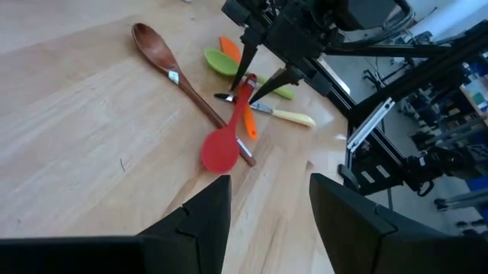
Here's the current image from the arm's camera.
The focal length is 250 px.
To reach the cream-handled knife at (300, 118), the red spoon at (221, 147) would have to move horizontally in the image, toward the right.
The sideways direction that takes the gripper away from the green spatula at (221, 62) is right.
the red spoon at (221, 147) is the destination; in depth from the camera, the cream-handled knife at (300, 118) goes closer
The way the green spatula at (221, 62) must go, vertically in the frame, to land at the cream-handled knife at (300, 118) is down.
